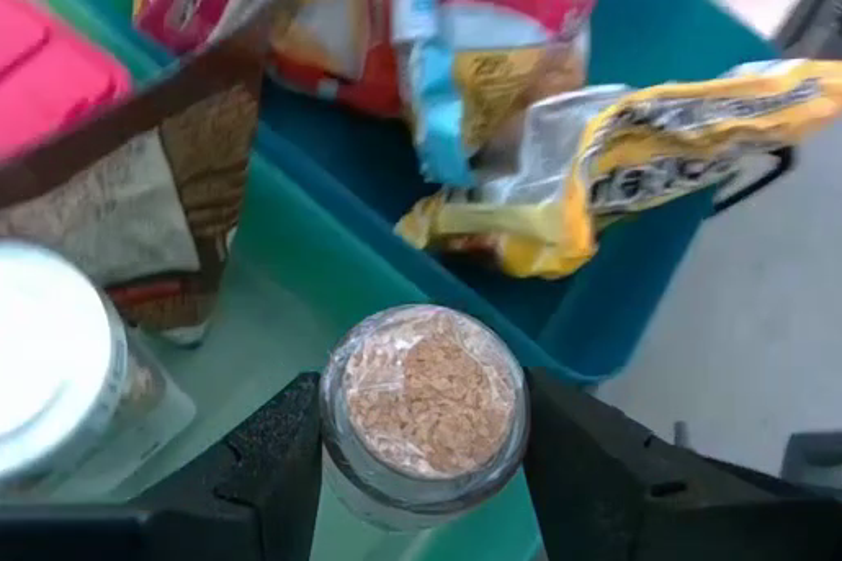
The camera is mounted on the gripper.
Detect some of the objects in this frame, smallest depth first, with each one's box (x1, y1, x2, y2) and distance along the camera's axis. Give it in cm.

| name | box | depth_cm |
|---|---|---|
| teal plastic bin | [258, 0, 773, 383] | 20.5 |
| red snack packet | [270, 0, 404, 118] | 22.4 |

